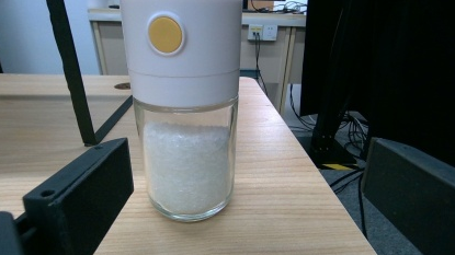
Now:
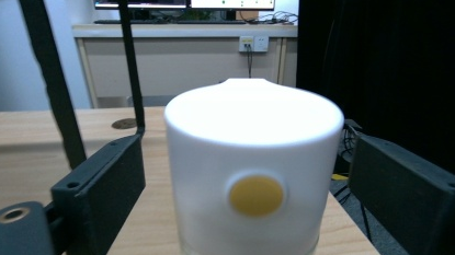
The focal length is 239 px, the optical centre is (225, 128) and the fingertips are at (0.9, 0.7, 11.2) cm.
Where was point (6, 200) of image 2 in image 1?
[19, 127]
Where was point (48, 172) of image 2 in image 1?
[55, 113]
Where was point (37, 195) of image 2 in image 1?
[45, 125]
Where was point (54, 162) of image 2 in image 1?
[61, 107]
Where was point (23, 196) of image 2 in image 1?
[33, 125]
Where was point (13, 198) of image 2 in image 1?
[25, 126]
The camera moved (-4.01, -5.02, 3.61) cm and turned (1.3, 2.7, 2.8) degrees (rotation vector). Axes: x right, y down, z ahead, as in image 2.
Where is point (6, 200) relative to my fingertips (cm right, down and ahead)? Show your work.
In image 1: (19, 127)
Lens distortion: small
With the camera's turn undone = (19, 127) rotated by (-1.3, -2.7, -2.8) degrees = (-1, 143)
Disparity in y = 143 - 200 = -57 px
Pixels from centre = 143 - 128 = 15 px
Depth = (focal length * move down - pixels from centre * move ahead) / disparity = (239 * (-5.02) - 15 * 3.61) / (-57) = (-1199.78 - 54.15) / (-57) = -1253.93 / (-57) = 22.0 cm
Right of the camera ~ -20.4 cm
Down from the camera ~ 6.7 cm
From the fingertips = (right, down, depth) - fingertips = (-20.4, 6.7, 22.0) - (0.9, 0.7, 11.2) = (-21.3, 6.0, 10.8) cm
Is that point where the fingertips would close? no
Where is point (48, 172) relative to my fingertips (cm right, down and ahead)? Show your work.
In image 1: (55, 113)
Lens distortion: small
With the camera's turn undone = (55, 113) rotated by (-1.3, -2.7, -2.8) degrees = (37, 127)
Disparity in y = 127 - 172 = -45 px
Pixels from centre = 127 - 128 = -1 px
Depth = (focal length * move down - pixels from centre * move ahead) / disparity = (239 * (-5.02) - (-1) * 3.61) / (-45) = (-1199.78 - (-3.61)) / (-45) = -1196.17 / (-45) = 26.6 cm
Right of the camera = (x - centre x) * depth / focal length = (48 - 225) * 26.6 / 239 = -19.7 cm
Down from the camera = (y - centre y) * depth / focal length = (172 - 128) * 26.6 / 239 = 4.9 cm
From the fingertips = (right, down, depth) - fingertips = (-19.7, 4.9, 26.6) - (0.9, 0.7, 11.2) = (-20.6, 4.2, 15.4) cm
Is that point where the fingertips would close? no
